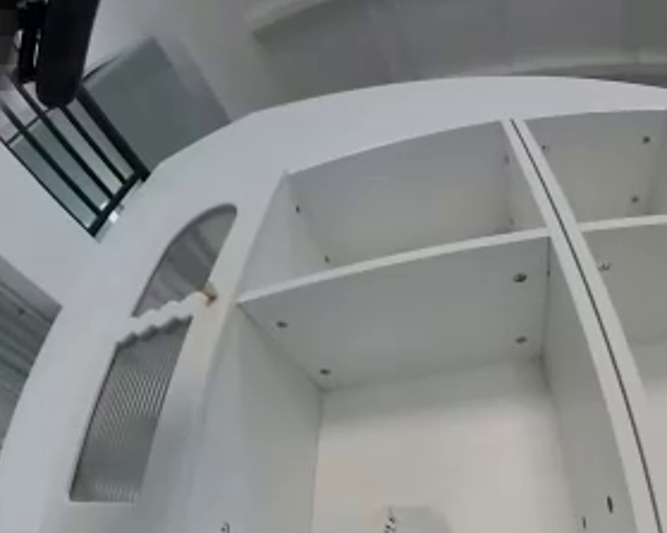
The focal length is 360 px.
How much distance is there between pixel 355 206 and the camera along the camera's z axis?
2.414 ft

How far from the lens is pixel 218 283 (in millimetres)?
516

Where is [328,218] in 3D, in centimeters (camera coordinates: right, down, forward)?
(-1.0, -9.6, 76.1)

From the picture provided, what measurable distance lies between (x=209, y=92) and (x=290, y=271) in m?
3.785

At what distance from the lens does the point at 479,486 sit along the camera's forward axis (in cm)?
39.1

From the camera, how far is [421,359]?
52.5 cm

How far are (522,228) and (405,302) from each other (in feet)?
0.841

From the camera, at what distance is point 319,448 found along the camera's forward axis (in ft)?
1.789

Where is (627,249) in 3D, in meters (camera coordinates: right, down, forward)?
(0.323, -0.040, 0.331)

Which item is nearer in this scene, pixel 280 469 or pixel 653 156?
pixel 280 469

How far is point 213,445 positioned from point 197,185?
5.418 ft

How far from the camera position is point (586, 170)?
0.569 m

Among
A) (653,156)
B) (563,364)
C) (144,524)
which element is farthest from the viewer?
(653,156)

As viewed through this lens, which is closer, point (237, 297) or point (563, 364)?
point (563, 364)

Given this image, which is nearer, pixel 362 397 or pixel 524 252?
pixel 524 252

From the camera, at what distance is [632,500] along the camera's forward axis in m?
0.146

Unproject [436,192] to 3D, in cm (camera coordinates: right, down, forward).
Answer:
(18.8, -14.6, 68.8)

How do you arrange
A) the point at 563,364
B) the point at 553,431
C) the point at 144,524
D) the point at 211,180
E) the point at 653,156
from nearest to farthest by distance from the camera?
the point at 144,524, the point at 563,364, the point at 553,431, the point at 653,156, the point at 211,180

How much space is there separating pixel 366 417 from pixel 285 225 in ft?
1.173

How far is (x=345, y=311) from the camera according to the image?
0.475 meters

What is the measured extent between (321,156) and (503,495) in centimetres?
126.4

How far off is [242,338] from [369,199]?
376 millimetres

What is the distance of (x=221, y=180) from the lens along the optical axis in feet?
5.563
